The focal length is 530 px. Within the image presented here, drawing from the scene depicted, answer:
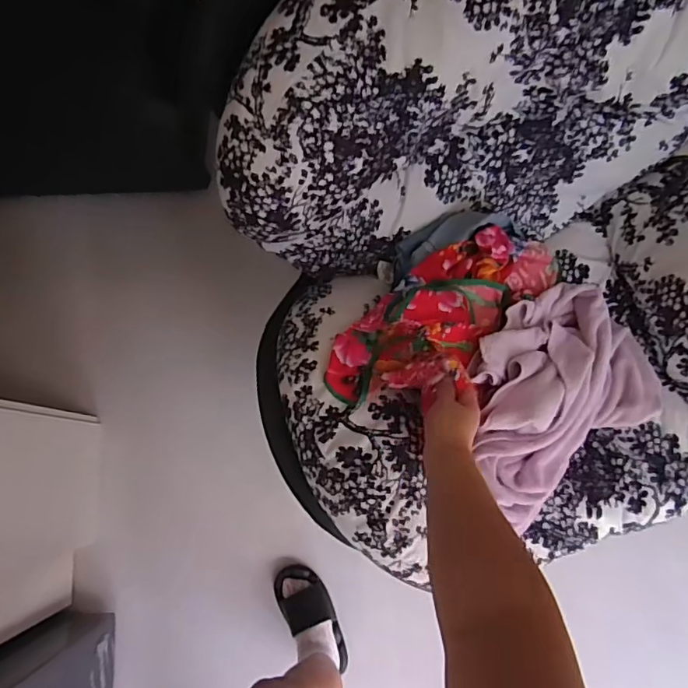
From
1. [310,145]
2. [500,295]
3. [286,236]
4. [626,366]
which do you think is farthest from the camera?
[626,366]

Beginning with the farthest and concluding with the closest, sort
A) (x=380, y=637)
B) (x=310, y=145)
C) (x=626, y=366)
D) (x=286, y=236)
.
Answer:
(x=380, y=637), (x=626, y=366), (x=286, y=236), (x=310, y=145)

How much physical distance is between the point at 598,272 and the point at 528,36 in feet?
1.55

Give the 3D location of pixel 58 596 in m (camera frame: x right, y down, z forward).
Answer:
(-0.634, 0.561, 1.171)

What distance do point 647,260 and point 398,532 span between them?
64.4 centimetres

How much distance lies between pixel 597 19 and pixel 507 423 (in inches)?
21.45

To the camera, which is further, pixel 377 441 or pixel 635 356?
pixel 635 356

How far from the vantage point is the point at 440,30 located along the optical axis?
63.3 centimetres

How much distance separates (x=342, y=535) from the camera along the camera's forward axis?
0.77m

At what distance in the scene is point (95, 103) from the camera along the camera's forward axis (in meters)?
1.35

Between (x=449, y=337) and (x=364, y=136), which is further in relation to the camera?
(x=449, y=337)

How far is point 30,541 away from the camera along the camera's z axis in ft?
3.36

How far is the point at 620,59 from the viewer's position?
0.71 meters

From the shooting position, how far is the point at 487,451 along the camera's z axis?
0.77 metres

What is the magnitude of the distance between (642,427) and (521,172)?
1.599ft

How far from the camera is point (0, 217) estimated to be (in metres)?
1.43

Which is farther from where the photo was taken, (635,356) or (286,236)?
(635,356)

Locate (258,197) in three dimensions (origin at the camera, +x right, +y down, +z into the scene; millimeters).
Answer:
(-106, -180, 648)

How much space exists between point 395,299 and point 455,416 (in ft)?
0.85

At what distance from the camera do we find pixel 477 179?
86.7 cm

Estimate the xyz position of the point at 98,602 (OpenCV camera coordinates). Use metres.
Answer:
(-0.575, 0.606, 1.234)

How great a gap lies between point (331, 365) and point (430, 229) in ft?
0.93

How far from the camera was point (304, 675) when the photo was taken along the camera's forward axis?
928mm
